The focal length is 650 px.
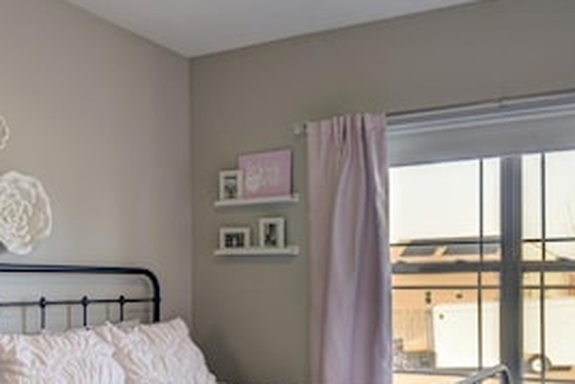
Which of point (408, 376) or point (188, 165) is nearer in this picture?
point (408, 376)

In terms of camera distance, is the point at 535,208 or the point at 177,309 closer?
the point at 535,208

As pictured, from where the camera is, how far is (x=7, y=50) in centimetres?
333

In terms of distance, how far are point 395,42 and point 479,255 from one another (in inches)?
48.7

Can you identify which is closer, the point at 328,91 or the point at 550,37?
the point at 550,37

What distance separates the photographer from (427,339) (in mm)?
3414

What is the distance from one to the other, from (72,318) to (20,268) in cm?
40

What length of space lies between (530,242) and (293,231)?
135cm

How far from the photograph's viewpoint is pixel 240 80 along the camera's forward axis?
164 inches

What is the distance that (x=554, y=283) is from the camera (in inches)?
123

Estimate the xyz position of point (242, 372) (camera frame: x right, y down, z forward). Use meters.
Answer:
(-0.27, 1.11, 3.91)

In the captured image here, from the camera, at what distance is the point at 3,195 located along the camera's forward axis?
3.14 meters

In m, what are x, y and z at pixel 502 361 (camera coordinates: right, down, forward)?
(1.12, 0.87, 3.18)

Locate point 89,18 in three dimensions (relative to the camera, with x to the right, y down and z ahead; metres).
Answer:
(-1.03, -0.89, 3.75)

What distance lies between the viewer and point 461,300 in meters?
3.35

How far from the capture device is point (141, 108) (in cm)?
401

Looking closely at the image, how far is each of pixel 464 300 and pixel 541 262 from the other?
0.45 meters

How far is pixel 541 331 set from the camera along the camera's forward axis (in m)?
3.11

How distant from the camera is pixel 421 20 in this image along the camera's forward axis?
140 inches

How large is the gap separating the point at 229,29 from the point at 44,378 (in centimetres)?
219

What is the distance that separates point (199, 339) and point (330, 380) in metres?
1.05
